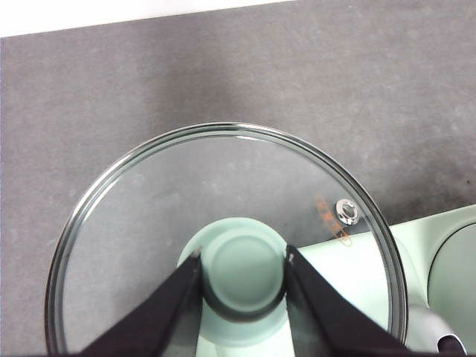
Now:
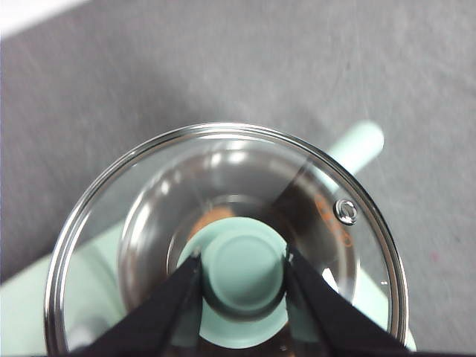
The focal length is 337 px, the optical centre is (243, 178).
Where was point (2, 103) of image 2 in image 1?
[285, 62]
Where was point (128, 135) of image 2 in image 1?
[390, 134]
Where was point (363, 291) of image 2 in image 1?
out of view
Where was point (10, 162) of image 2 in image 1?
[284, 121]
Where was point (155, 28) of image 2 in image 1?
[434, 39]
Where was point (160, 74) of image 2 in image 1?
[430, 86]
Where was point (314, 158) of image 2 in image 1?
moved
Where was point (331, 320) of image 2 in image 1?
on the gripper
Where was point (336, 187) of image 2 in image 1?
moved
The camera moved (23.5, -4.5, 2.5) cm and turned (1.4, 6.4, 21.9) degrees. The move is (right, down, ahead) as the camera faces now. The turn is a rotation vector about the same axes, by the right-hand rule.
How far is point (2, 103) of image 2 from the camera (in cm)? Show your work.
In image 1: (285, 62)
Lens distortion: small
Without the rotation = (285, 62) rotated by (-1.4, -6.4, -21.9) degrees = (204, 71)
Parallax in x = 204 - 2 = 202 px
Pixels from centre = 204 - 243 = -39 px
Depth = (focal length * move right - pixels from centre * move ahead) / parallax = (337 * 23.5 - (-39) * 2.5) / 202 = (7919.5 - (-97.5)) / 202 = 8017 / 202 = 39.7 cm
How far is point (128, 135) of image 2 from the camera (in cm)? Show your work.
In image 1: (390, 134)
Lens distortion: small
Without the rotation = (390, 134) rotated by (-1.4, -6.4, -21.9) degrees = (323, 101)
Parallax in x = 323 - 128 = 195 px
Pixels from centre = 323 - 243 = 80 px
Depth = (focal length * move right - pixels from centre * move ahead) / parallax = (337 * 23.5 - 80 * 2.5) / 195 = (7919.5 - 200) / 195 = 7719.5 / 195 = 39.6 cm
